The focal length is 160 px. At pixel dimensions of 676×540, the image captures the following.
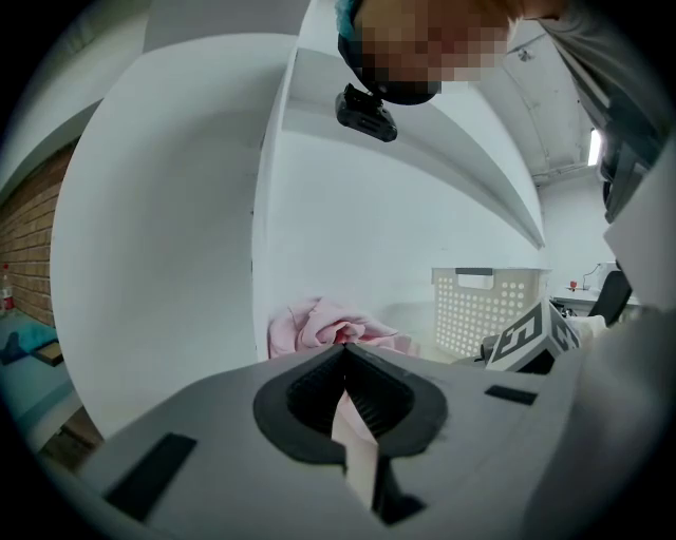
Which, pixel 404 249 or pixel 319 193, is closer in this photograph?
pixel 319 193

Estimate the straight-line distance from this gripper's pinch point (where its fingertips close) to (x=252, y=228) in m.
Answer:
0.13

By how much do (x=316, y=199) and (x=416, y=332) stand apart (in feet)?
1.62

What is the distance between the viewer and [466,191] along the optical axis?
604 mm

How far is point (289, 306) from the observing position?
0.33 metres

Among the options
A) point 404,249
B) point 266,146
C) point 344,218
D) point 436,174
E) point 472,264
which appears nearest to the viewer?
point 266,146

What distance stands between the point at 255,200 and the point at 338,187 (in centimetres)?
27.8

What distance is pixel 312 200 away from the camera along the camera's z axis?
1.134 ft

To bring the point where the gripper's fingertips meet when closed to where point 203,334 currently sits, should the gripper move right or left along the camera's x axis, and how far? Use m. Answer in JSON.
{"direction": "left", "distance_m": 0.143}

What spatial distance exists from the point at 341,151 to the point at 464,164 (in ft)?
2.11

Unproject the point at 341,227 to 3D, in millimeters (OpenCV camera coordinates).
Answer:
(5, -100, 373)

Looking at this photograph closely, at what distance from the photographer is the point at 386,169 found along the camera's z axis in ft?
1.38

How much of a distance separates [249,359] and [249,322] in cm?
4.2

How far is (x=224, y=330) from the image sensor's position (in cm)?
13.1

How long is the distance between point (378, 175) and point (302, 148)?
22.0cm

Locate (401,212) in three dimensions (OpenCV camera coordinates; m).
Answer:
(0.185, -0.169, 0.443)

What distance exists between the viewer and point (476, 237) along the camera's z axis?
63.4cm

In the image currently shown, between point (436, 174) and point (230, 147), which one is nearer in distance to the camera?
point (230, 147)

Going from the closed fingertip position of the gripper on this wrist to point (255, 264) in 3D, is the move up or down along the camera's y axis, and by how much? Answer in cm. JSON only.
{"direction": "up", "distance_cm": 5.8}

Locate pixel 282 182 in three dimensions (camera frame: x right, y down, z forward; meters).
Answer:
(-0.128, -0.193, 0.320)

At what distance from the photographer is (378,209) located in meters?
0.41

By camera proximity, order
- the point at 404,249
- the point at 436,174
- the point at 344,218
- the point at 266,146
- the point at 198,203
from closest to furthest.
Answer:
the point at 198,203 → the point at 266,146 → the point at 344,218 → the point at 404,249 → the point at 436,174

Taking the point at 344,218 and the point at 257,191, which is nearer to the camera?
the point at 257,191

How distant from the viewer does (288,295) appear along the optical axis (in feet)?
1.08

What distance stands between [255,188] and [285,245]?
0.635 ft

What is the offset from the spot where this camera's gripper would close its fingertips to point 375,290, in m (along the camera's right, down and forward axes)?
(0.085, 0.004, 0.299)

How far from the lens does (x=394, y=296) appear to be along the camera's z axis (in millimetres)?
431
